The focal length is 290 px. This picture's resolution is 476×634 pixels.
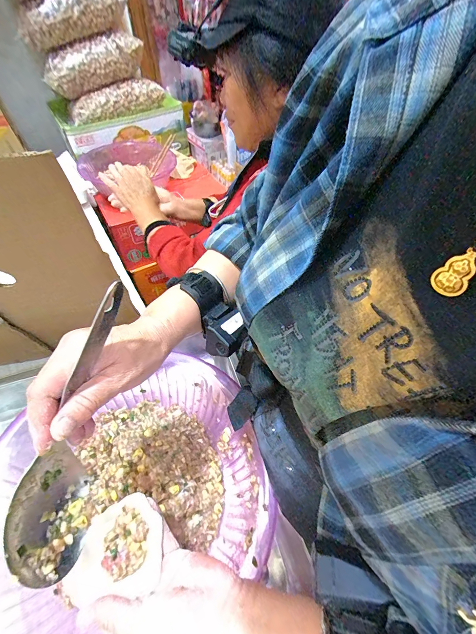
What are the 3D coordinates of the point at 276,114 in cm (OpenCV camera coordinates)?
(6.5, -34.3, 49.0)

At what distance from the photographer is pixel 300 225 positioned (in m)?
0.188

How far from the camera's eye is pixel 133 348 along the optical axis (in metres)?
0.237

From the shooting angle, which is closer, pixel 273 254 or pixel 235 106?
pixel 273 254

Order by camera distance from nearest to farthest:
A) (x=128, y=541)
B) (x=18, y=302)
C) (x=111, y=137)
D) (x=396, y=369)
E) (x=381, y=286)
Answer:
1. (x=396, y=369)
2. (x=381, y=286)
3. (x=128, y=541)
4. (x=18, y=302)
5. (x=111, y=137)

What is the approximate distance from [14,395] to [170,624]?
1.390 ft

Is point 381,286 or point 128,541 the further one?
point 128,541

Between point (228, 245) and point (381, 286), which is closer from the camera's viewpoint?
point (381, 286)

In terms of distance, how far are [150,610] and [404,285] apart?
0.914ft

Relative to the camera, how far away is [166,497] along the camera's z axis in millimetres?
343

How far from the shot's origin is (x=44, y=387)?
0.650ft

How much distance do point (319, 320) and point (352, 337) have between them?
2.6 cm

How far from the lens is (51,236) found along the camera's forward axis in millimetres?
318

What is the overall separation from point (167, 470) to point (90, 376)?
8.49 inches

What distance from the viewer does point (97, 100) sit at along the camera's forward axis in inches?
38.70

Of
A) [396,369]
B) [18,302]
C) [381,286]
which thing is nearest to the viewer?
[396,369]

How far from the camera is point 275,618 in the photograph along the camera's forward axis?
0.209 metres

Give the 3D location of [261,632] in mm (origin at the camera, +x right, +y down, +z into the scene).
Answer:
(16, 220, 202)

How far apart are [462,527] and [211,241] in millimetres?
316

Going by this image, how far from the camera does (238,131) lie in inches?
20.97

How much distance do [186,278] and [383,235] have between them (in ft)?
0.654

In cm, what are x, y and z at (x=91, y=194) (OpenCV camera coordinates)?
(-52.0, -43.6, 103.1)

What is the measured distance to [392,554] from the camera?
0.459 ft
